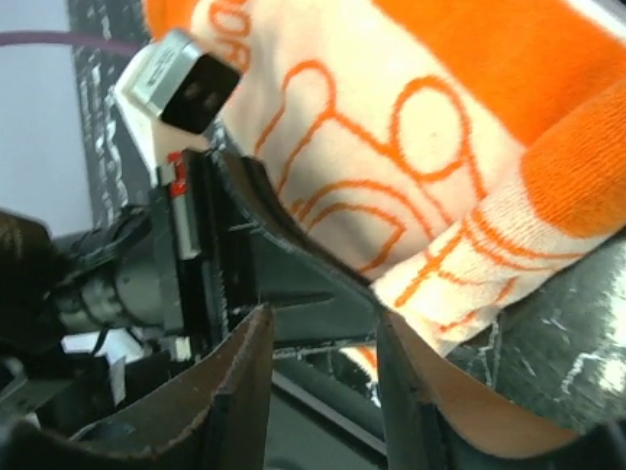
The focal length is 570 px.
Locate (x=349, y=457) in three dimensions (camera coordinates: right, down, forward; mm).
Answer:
(25, 149, 375)

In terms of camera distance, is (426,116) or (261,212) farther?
(261,212)

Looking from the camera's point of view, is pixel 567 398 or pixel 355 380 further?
pixel 355 380

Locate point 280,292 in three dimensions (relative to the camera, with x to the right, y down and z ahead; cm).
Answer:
(-1.5, 2.6, 25.7)

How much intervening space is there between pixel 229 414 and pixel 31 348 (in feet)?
0.78

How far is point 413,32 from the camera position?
0.794ft

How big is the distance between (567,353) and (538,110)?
105 mm

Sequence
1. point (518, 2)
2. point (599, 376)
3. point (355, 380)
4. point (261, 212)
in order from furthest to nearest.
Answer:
point (355, 380) > point (261, 212) > point (599, 376) > point (518, 2)

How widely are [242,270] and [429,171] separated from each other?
3.75 inches

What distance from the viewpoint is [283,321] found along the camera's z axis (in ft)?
0.84

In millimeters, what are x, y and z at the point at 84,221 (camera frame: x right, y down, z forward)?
(-300, -18, 755)

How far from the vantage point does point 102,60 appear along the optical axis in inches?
23.62

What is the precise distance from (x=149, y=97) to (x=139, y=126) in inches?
0.59

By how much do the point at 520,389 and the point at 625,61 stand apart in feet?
0.50

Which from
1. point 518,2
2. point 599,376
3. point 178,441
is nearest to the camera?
point 178,441

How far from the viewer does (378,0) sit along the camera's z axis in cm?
25.3

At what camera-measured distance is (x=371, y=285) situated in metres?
0.26

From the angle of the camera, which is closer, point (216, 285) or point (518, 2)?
point (518, 2)

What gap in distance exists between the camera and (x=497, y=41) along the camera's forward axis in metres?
0.21

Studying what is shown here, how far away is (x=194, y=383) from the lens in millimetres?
95

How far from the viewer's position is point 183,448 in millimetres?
64

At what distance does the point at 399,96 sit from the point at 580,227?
0.10 metres

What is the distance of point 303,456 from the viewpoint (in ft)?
1.37
